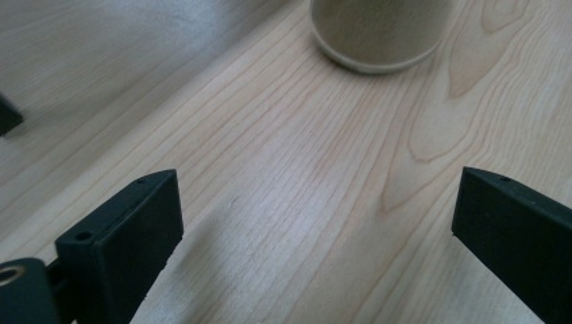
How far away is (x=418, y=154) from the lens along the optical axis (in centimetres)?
8.7

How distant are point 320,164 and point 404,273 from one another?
36mm

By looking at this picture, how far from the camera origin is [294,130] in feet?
0.301

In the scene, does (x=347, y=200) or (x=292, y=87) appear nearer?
(x=347, y=200)

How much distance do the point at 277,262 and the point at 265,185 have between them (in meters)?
0.021

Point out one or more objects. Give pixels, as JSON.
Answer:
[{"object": "cylindrical jar", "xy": [377, 34]}]

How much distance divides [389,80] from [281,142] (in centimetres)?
4.6

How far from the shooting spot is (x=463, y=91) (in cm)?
10.0

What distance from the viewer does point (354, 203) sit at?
7.9 cm

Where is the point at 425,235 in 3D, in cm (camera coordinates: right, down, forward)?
(3.6, 1.9, 7.5)

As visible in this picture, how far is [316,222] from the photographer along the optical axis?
77mm

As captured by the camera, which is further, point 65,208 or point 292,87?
point 292,87

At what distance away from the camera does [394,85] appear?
0.101 meters

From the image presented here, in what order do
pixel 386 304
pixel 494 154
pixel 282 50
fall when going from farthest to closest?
pixel 282 50 → pixel 494 154 → pixel 386 304

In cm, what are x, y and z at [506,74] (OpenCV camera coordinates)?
(7.9, -3.1, 10.3)

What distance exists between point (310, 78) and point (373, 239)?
2.29 inches

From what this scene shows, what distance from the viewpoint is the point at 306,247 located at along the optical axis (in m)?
0.074

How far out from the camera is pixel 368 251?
0.073 metres
